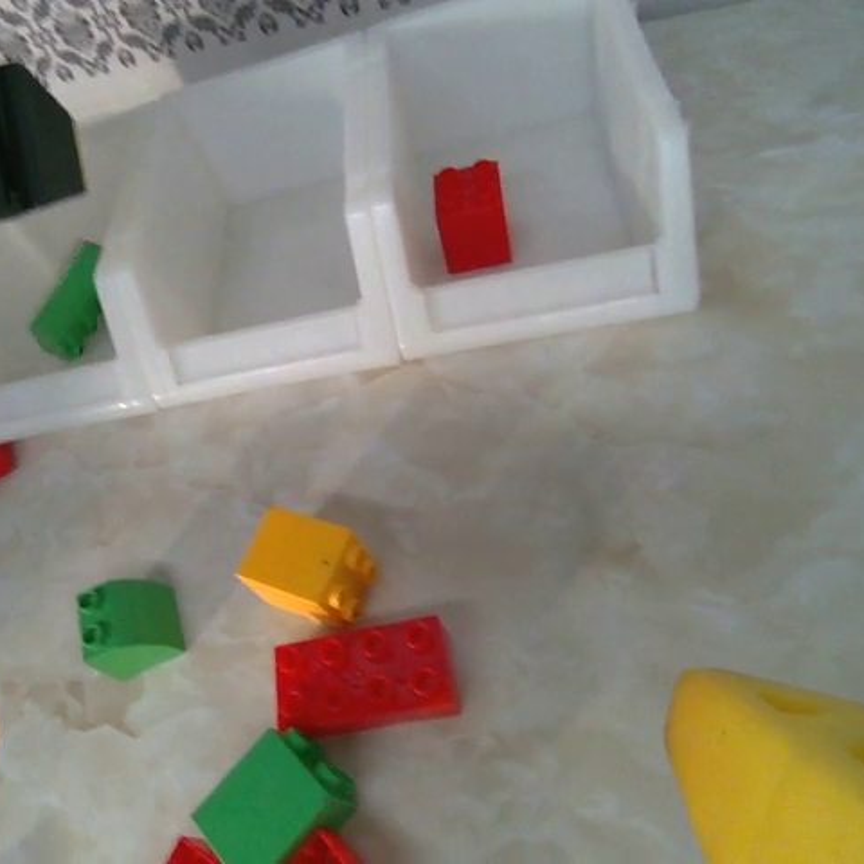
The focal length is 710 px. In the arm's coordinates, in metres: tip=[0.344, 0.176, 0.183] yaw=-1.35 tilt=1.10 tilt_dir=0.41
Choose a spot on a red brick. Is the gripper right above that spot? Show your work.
Red brick: at (364, 672)
Spot straight below the gripper: (510, 839)
Error right in the picture ≈ -0.041 m
Error up in the picture ≈ 0.051 m
Picture right, in the arm's axes = (cos(yaw), sin(yaw)) = (cos(-1.35), sin(-1.35)) = (0.219, -0.976)
Picture up, in the arm's axes = (-sin(yaw), cos(yaw)) = (0.976, 0.219)
Move = error right × picture right + error up × picture up = -0.041 × (0.219, -0.976) + 0.051 × (0.976, 0.219) = (0.041, 0.051) m
New position = tip + move = (0.344, 0.176) + (0.041, 0.051) = (0.385, 0.227) m
Length of the move = √(0.041² + 0.051²) = 0.065 m
Lined up (within 0.02 m)? 0.065 ≥ 0.02, so no
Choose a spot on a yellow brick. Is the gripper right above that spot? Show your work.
Yellow brick: at (306, 564)
Spot straight below the gripper: (510, 839)
Error right in the picture ≈ -0.058 m
Error up in the picture ≈ 0.091 m
Picture right, in the arm's axes = (cos(yaw), sin(yaw)) = (cos(-1.35), sin(-1.35)) = (0.219, -0.976)
Picture up, in the arm's axes = (-sin(yaw), cos(yaw)) = (0.976, 0.219)
Move = error right × picture right + error up × picture up = -0.058 × (0.219, -0.976) + 0.091 × (0.976, 0.219) = (0.076, 0.077) m
New position = tip + move = (0.344, 0.176) + (0.076, 0.077) = (0.420, 0.253) m
Length of the move = √(0.076² + 0.077²) = 0.108 m
Lined up (within 0.02 m)? 0.108 ≥ 0.02, so no
